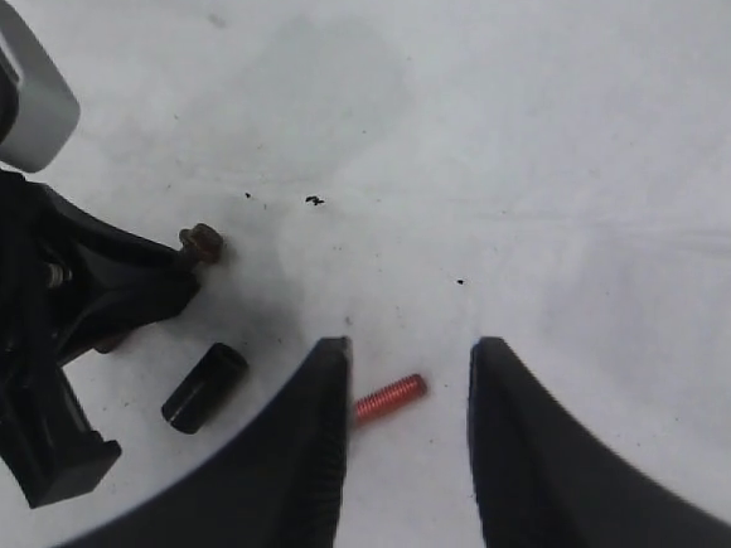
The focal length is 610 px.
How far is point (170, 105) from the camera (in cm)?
31.8
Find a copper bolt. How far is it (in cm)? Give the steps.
Position in the image: (405, 391)
Opposite edges: (355, 416), (425, 381)
Span in pixels = sqrt((425 - 355)^2 + (416 - 381)^2) = 78 px
Actual span ≈ 3.0 cm
Depth = focal length * actual span / span in pixels = 610 * 3.0 / 78 = 23.5 cm
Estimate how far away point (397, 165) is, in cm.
27.3
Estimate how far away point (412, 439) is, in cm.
23.8
